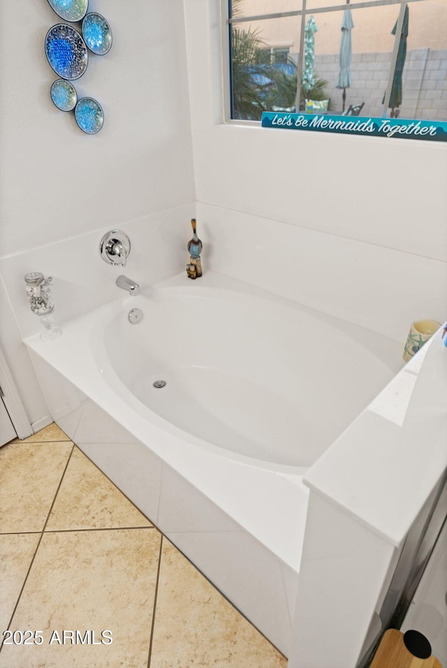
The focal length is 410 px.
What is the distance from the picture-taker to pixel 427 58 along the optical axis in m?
2.32

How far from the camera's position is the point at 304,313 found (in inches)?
70.0

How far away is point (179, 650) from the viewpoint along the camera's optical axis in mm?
1200

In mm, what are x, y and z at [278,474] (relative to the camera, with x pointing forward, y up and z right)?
(1116, -377, 148)

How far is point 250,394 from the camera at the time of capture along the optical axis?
193 cm

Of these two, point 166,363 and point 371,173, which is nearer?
point 371,173

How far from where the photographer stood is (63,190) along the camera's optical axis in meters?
1.61

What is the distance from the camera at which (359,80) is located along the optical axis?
2537 millimetres

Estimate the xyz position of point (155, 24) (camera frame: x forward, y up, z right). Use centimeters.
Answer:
(164, 122, -27)

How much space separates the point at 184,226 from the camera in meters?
2.11

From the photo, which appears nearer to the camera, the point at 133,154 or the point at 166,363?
the point at 133,154

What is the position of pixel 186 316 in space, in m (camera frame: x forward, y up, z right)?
(2.07, 0.09, -0.19)

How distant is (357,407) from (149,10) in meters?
1.72

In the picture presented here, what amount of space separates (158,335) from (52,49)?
3.93 feet

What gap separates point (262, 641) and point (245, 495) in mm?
513

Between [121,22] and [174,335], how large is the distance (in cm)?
130

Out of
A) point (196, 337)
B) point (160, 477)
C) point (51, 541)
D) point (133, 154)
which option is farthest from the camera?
point (196, 337)

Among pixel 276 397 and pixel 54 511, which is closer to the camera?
pixel 54 511

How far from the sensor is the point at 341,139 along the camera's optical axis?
4.78 feet

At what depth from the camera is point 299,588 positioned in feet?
2.68

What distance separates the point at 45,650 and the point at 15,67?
1.79 metres

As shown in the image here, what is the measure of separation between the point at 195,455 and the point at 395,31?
1593mm

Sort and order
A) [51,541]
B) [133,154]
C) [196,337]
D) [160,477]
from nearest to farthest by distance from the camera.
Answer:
[160,477] < [51,541] < [133,154] < [196,337]
